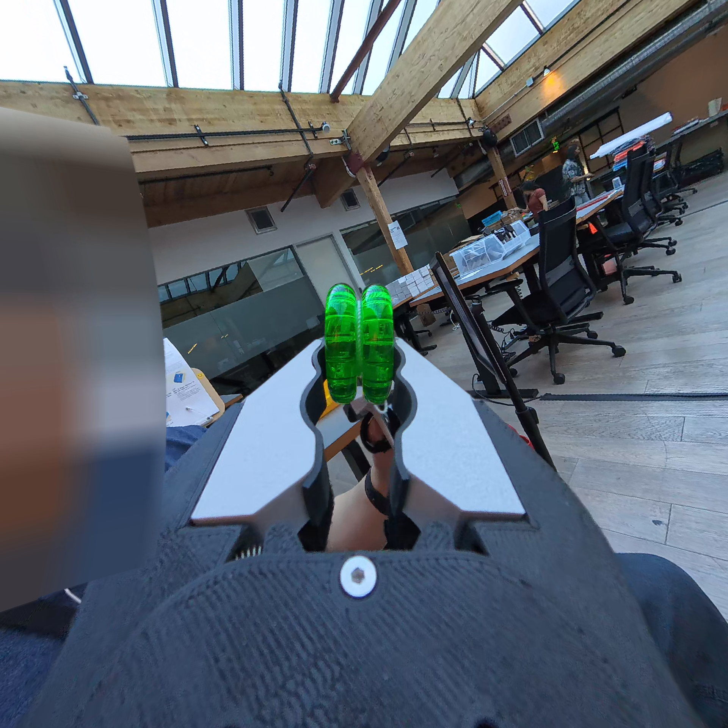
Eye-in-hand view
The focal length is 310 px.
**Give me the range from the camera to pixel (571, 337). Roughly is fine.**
roughly 2.0 m

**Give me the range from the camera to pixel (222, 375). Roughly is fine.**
roughly 4.7 m

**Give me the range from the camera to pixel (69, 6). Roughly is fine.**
roughly 2.7 m

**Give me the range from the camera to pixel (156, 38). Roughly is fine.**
roughly 3.3 m

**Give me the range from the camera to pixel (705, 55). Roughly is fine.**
roughly 5.0 m

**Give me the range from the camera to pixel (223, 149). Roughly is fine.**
roughly 3.7 m

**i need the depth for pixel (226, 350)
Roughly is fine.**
roughly 4.8 m

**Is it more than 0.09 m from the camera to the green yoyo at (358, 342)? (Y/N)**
Y

